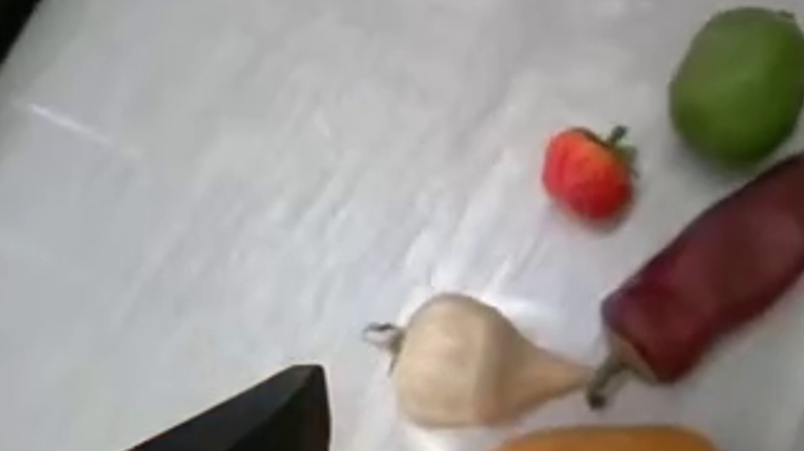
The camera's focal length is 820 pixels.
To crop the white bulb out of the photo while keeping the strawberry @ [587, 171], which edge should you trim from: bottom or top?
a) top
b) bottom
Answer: b)
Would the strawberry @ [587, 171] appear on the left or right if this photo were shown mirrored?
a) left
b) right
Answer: a)
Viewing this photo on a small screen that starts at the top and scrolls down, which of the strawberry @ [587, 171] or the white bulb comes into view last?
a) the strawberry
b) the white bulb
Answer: b)
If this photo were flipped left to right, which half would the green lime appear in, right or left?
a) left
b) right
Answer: a)
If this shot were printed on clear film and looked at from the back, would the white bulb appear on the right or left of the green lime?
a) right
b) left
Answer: a)
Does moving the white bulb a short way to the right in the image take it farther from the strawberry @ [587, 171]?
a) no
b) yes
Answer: a)
